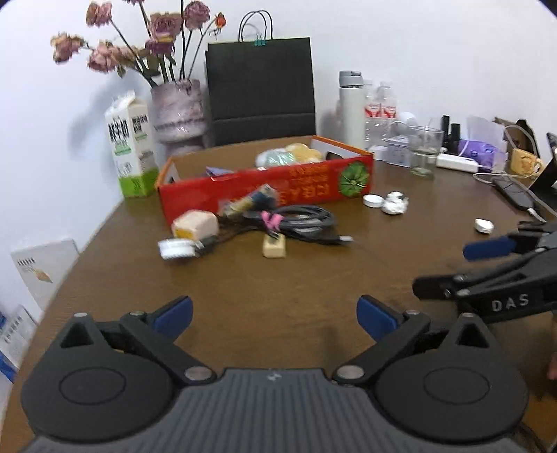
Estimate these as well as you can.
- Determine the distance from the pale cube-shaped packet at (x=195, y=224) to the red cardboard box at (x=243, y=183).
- 8.9 centimetres.
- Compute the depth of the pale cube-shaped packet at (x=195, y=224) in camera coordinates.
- 29.1 centimetres.
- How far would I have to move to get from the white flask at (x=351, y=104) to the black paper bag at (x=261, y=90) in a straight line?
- 21.9 centimetres.
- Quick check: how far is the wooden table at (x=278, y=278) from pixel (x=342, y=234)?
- 10.9 centimetres.
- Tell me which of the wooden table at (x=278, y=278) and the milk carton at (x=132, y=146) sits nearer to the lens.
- The wooden table.
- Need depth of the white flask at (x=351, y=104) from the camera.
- 55.7 centimetres.
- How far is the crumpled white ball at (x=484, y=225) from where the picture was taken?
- 27.6 centimetres.
